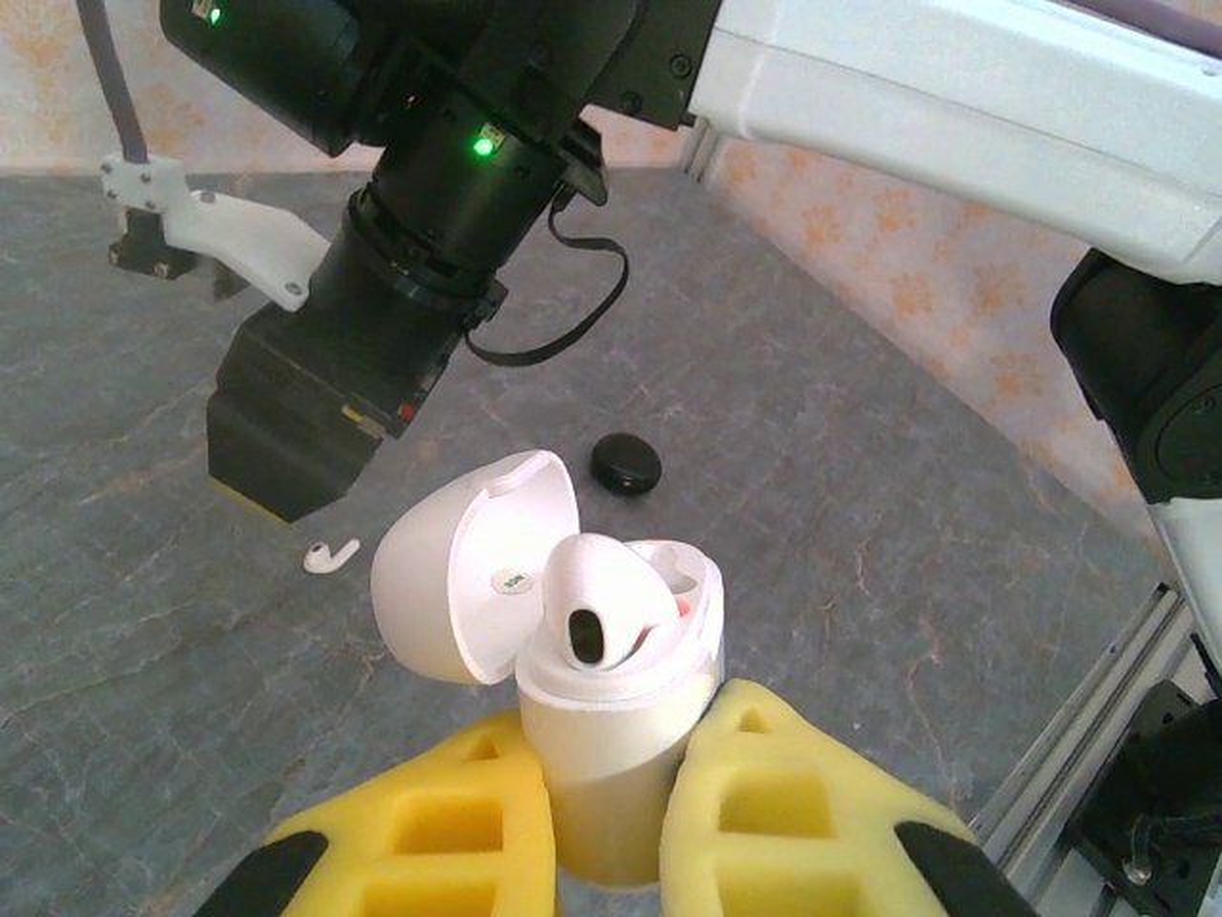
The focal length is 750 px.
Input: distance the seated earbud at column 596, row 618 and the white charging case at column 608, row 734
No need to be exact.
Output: 1 cm
